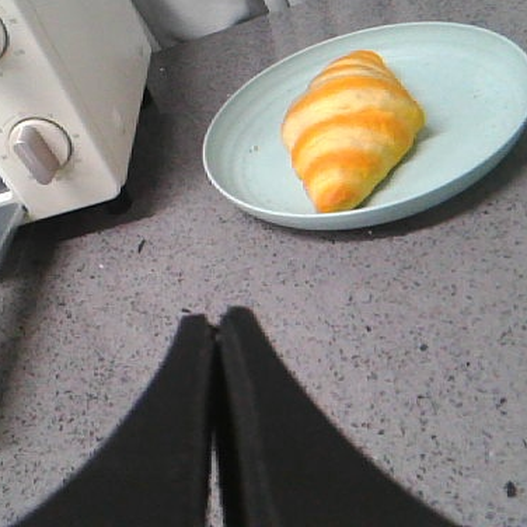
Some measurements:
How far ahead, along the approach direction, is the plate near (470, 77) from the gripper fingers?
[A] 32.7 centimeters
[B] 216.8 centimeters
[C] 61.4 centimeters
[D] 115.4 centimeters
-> A
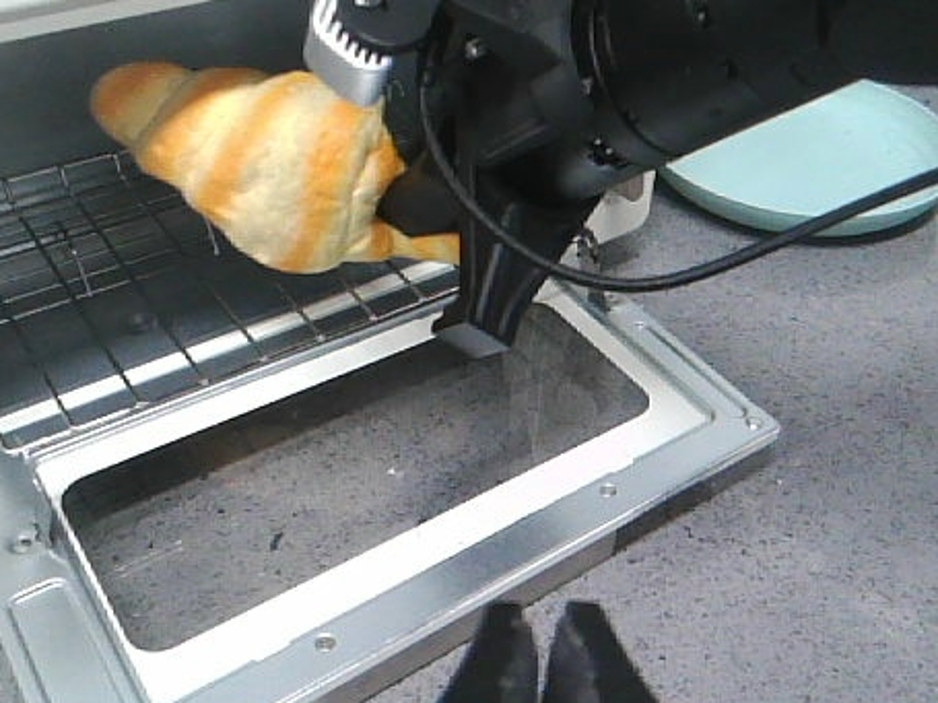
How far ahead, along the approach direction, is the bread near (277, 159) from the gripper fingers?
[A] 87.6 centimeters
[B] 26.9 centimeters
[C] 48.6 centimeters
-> B
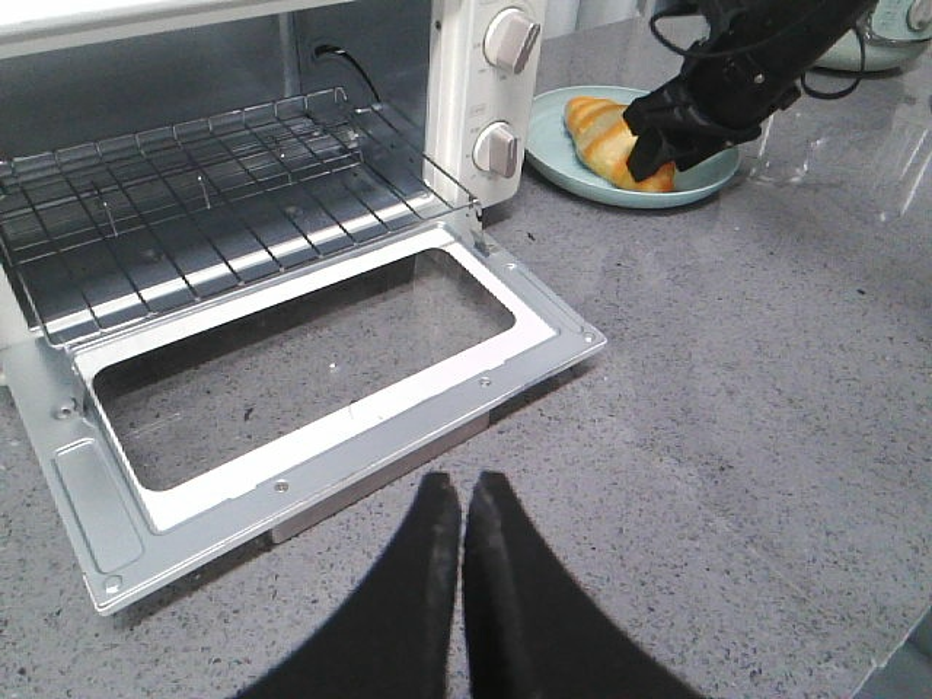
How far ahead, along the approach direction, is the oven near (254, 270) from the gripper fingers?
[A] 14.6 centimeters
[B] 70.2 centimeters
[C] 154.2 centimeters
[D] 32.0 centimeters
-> D
